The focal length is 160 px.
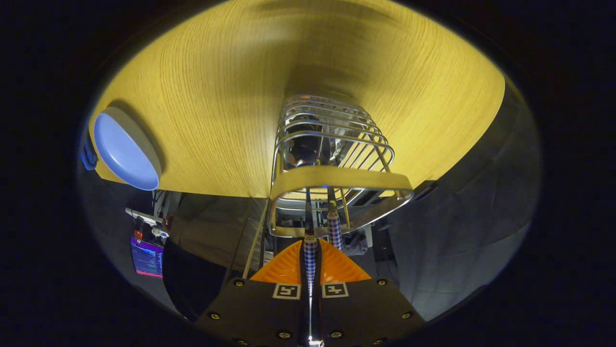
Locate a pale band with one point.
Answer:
(336, 178)

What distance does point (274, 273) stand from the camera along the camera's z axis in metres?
0.081

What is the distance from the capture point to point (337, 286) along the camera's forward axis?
0.062 m

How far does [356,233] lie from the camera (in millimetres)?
886

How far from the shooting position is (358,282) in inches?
2.48

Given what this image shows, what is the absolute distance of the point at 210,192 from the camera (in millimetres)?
286

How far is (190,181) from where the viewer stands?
24.5 centimetres

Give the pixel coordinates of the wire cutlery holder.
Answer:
(331, 144)

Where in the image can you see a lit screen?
[147,258]

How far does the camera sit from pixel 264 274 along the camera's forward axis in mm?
78
